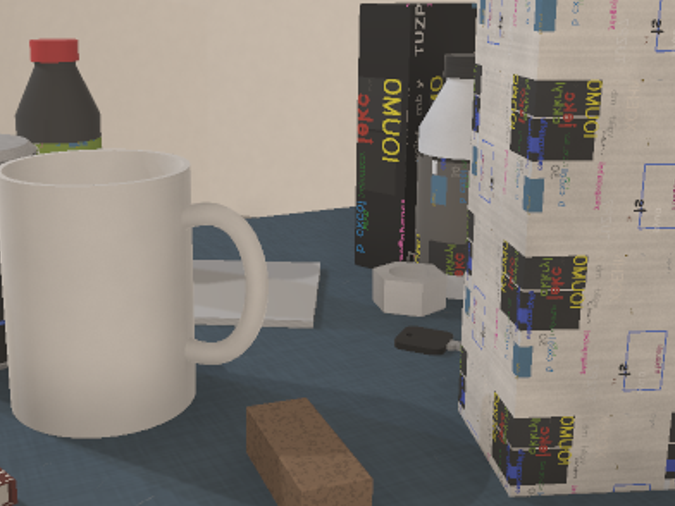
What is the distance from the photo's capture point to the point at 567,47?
0.29m

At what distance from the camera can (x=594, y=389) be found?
1.094 feet

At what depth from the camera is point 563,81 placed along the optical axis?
298 millimetres

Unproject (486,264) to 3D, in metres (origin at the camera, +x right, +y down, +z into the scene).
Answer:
(0.059, 0.004, 0.358)

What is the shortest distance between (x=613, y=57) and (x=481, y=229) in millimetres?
92

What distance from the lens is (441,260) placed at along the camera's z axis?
548 mm

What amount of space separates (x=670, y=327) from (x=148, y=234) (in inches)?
7.99

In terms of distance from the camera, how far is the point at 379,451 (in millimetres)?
371

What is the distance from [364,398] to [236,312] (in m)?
0.12

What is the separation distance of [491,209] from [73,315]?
0.570ft

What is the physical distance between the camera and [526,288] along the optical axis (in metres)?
0.32

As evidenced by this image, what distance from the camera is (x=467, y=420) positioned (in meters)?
0.39

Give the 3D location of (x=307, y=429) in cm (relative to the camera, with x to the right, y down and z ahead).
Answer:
(-1.2, 6.7, 34.2)

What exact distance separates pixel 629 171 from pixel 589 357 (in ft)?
0.23

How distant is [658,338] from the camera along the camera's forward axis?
1.086 ft

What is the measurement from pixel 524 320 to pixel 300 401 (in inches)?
3.89

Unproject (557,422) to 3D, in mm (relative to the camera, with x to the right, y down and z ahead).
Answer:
(80, 62, 335)

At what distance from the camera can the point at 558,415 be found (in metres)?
0.33
